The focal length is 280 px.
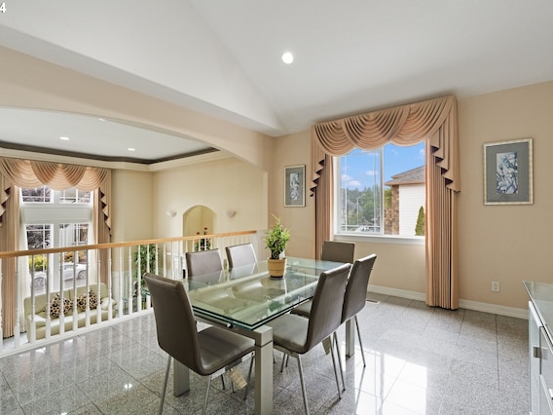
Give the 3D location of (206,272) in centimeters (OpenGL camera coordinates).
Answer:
(-67, -62, -269)

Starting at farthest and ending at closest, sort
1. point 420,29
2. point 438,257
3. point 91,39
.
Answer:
point 438,257 > point 420,29 > point 91,39

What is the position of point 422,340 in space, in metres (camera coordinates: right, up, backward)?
(1.41, -1.29, -2.73)

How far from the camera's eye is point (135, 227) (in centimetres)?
752

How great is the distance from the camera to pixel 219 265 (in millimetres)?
2829

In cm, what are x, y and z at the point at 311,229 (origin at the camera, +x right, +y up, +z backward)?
(58, -37, -472)

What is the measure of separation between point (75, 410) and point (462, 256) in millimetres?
4087

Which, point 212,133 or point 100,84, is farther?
point 212,133

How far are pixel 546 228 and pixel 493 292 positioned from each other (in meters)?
0.91

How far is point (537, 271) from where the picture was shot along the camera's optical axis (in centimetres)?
311

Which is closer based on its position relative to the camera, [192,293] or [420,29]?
[192,293]

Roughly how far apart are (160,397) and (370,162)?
391cm

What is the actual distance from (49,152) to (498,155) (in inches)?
320

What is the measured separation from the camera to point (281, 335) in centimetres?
184

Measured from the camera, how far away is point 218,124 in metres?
4.07

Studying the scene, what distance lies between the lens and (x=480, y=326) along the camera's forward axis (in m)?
3.02

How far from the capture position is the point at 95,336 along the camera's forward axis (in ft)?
9.29

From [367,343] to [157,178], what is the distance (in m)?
7.02

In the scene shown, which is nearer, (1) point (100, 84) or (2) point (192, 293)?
(2) point (192, 293)

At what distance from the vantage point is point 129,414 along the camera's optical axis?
69.1 inches

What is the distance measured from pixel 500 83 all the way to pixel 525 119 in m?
0.48

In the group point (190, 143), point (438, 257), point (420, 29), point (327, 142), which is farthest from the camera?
point (190, 143)

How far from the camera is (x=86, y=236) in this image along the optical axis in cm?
714
